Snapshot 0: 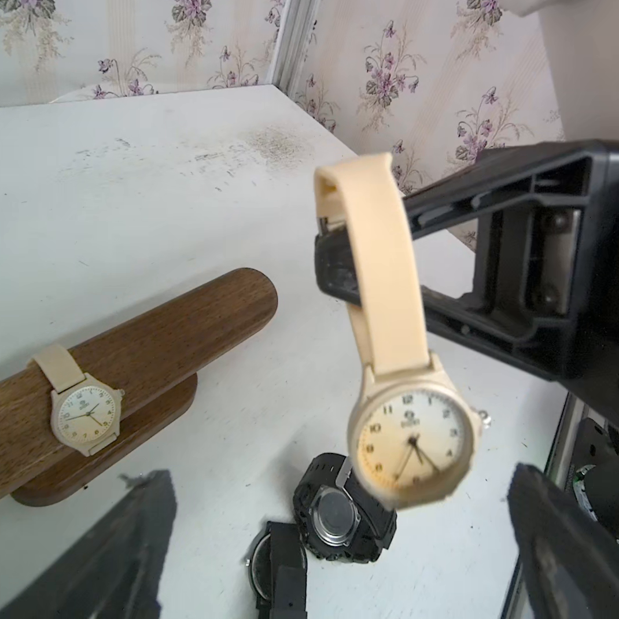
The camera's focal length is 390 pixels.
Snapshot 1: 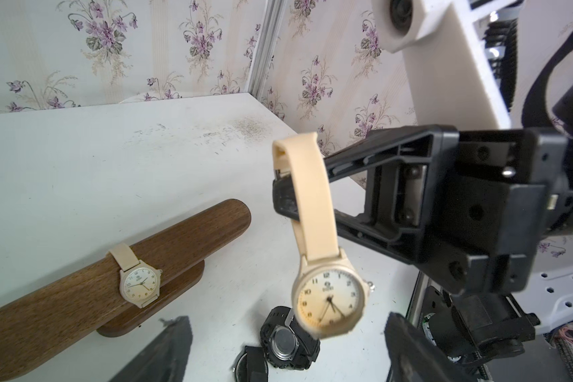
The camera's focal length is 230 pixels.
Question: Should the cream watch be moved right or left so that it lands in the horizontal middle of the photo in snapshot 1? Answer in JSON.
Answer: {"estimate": "right"}

